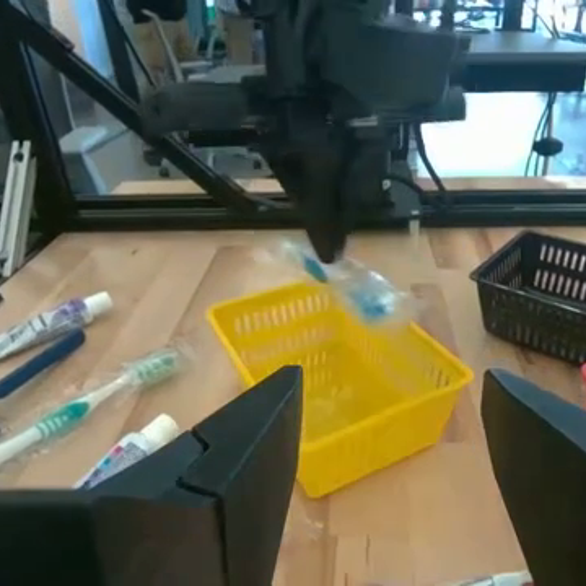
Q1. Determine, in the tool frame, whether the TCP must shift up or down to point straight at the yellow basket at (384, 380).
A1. Down.

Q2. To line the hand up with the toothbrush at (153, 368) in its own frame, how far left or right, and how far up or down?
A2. 15.6cm left, 12.7cm down.

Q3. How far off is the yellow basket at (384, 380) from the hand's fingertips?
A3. 26.3cm.

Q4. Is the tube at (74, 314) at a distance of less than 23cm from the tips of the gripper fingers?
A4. No.

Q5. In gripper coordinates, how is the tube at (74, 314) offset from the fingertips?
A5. 24.4cm left, 11.3cm down, 30.8cm forward.

